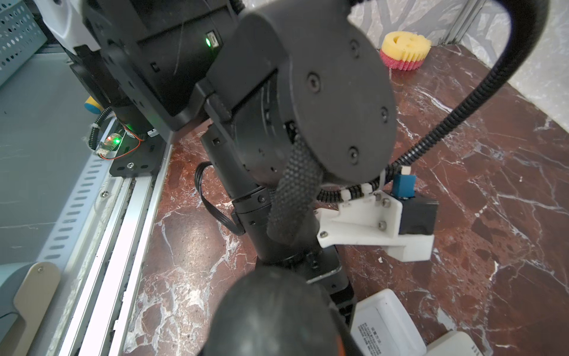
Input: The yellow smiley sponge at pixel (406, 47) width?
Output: approx. 0.095 meters
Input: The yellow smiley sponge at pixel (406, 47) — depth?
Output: approx. 0.449 meters
